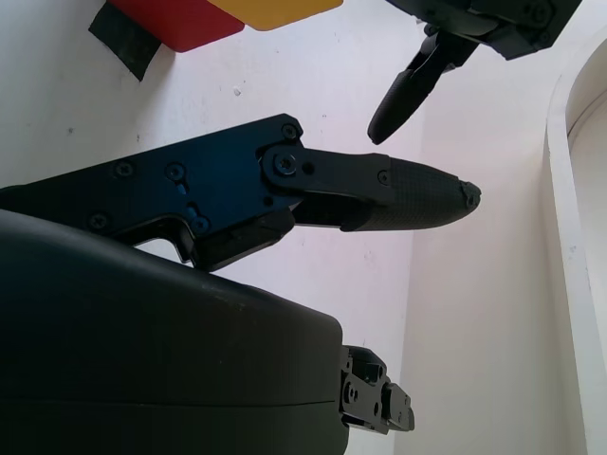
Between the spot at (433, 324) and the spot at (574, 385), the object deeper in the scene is the spot at (433, 324).
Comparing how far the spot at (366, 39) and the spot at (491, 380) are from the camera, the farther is the spot at (491, 380).
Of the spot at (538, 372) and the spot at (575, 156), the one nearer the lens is the spot at (538, 372).
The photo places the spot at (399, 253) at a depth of 48.8 cm.
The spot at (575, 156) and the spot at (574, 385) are 44.8 cm apart.
